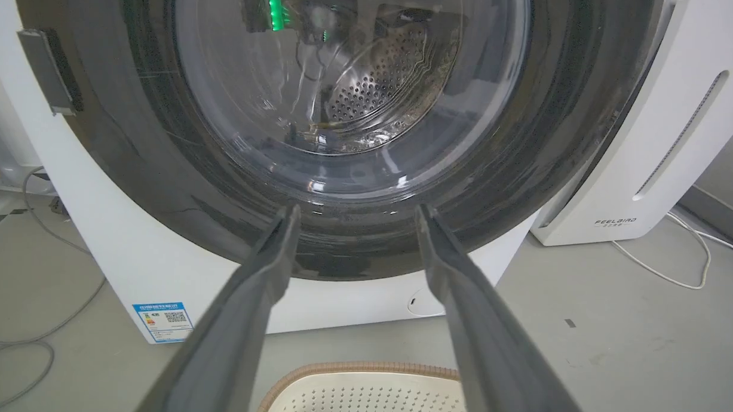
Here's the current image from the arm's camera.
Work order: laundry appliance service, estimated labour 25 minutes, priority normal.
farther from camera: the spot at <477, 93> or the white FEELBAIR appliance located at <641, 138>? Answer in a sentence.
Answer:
The white FEELBAIR appliance located at <641, 138> is farther.
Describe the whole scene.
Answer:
A white front-loading washer with a dark-rimmed, clear round door stands on a grey floor, with a blue and white label near its lower left corner. Another white appliance stands to its right, and cables lie on the floor at both sides. Two blurred gripper fingers and the top of a perforated cream basket are in the foreground.
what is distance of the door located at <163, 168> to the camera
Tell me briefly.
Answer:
About 266mm.
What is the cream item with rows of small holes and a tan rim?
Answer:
A basket
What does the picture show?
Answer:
A gripper's two fingers reach toward the closed round door of a white front-loading washing machine.
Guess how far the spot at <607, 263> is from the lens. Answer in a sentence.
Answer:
I'd estimate 788mm.
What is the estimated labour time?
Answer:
25 minutes
